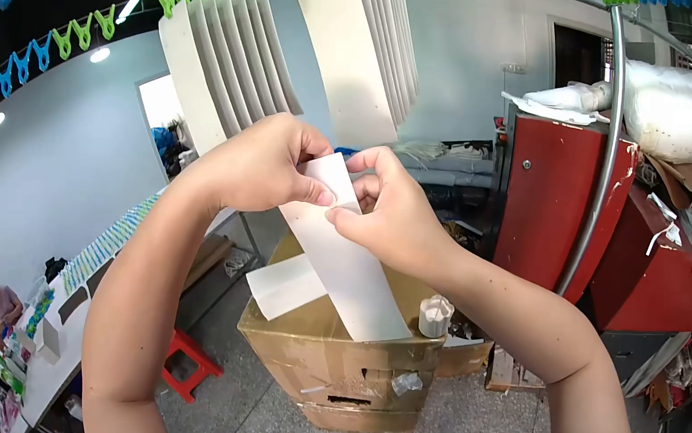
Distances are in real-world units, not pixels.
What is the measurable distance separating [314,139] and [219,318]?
1.930 metres

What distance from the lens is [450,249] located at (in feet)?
0.718

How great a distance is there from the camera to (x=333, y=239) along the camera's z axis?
0.295 metres

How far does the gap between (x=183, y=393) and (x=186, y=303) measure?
74.2 cm

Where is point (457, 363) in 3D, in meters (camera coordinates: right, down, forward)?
(0.561, 0.742, 1.150)

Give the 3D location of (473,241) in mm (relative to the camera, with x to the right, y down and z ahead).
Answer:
(888, 170, 1753)

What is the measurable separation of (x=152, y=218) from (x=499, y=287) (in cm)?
29.4

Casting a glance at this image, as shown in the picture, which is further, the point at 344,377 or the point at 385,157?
the point at 344,377

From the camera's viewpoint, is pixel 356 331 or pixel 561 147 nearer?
pixel 356 331

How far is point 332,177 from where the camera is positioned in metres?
0.259

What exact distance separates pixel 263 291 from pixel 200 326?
1.498 meters

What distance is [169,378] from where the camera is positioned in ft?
4.180

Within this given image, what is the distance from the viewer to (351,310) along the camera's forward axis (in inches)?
14.20

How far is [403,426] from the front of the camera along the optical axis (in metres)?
0.880

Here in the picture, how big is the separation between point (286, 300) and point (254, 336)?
0.136 metres

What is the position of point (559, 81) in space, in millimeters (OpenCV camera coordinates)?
(2261, -1456, 1956)

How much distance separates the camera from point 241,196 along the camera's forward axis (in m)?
0.197

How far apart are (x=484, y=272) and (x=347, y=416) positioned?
3.170 ft

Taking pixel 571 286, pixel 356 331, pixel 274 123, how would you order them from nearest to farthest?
pixel 274 123 < pixel 356 331 < pixel 571 286

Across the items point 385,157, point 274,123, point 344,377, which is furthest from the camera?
point 344,377

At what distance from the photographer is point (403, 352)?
0.544 m

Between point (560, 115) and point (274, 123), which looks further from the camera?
point (560, 115)

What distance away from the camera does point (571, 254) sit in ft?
2.406
